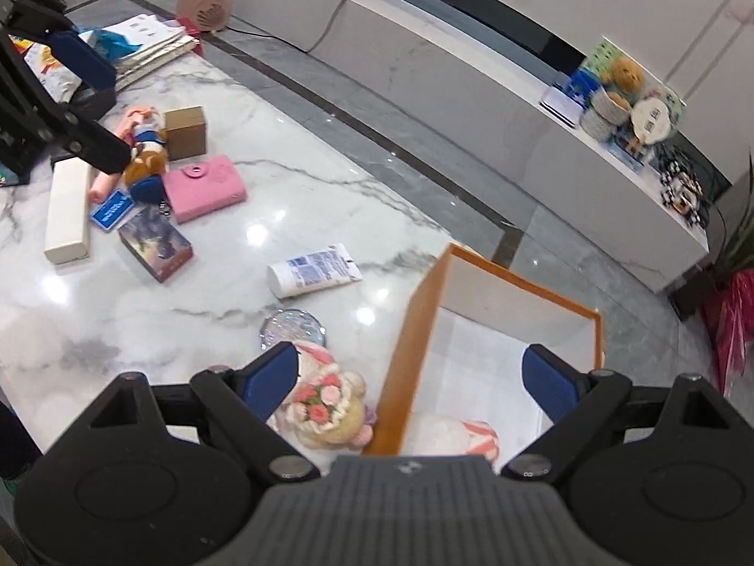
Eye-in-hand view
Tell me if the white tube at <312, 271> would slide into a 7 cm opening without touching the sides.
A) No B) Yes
B
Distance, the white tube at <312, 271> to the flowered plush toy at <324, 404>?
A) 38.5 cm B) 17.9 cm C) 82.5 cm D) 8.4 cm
B
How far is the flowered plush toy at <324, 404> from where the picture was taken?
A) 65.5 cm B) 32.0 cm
B
